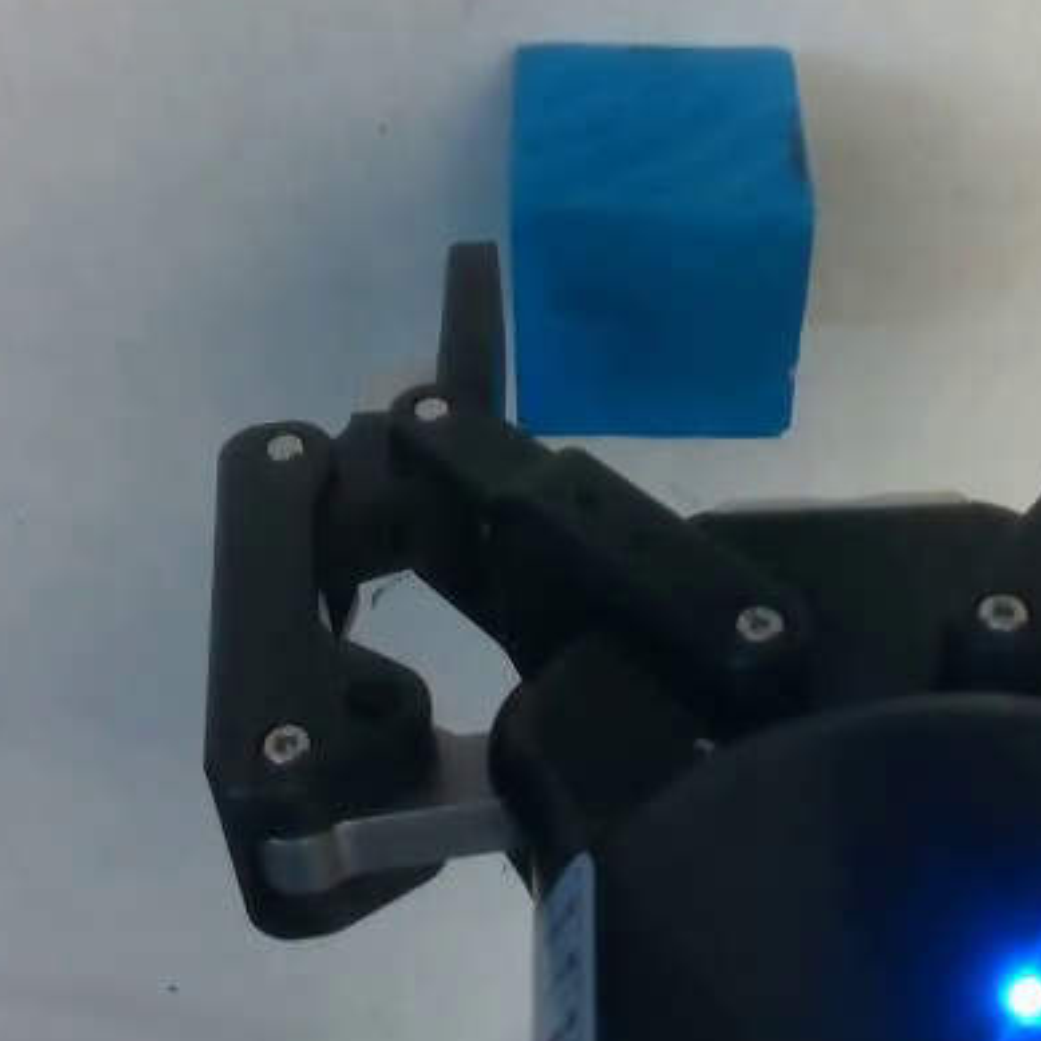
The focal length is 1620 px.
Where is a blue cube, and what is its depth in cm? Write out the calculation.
Pixel: (659, 180)
Edge pixels: (662, 46), (662, 434)
Size in pixels = 434 - 46 = 388 px
Real size ≈ 6.8 cm
Distance from the camera = focal length * real size / size in pixels = 1620 * 6.8 / 388 = 28.4 cm
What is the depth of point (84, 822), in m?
0.467
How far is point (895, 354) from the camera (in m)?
0.339
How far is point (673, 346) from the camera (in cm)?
27.2
